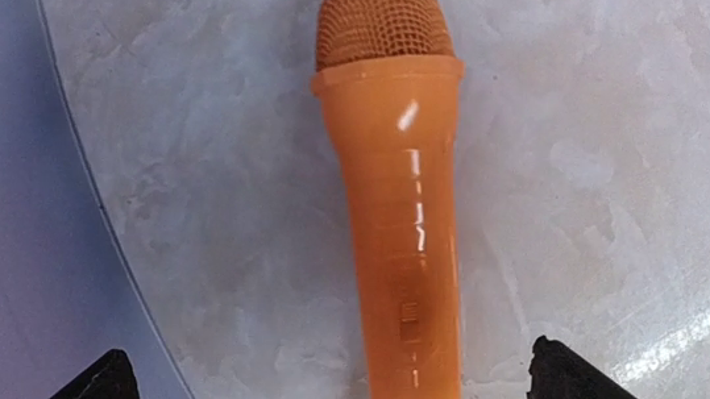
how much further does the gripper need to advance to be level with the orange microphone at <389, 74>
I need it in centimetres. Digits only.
6.1
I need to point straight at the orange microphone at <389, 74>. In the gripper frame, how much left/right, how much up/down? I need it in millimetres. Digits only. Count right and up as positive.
(16, 49)
